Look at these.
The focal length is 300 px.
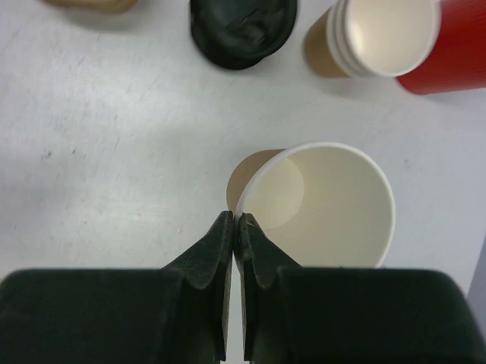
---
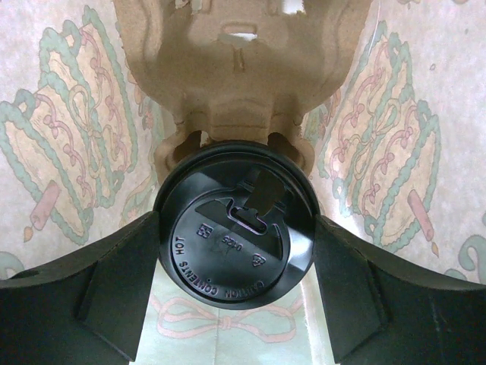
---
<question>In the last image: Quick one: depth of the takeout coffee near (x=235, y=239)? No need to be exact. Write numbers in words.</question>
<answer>Fifteen centimetres</answer>
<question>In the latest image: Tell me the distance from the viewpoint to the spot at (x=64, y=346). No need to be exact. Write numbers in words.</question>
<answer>Seven centimetres</answer>
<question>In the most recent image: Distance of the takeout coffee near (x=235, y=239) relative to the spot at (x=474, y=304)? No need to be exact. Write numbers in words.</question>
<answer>Eleven centimetres</answer>
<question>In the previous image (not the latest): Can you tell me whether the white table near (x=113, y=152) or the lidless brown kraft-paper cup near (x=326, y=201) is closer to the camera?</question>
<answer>The lidless brown kraft-paper cup</answer>
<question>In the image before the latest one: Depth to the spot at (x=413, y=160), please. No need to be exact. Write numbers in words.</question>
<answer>Forty-two centimetres</answer>
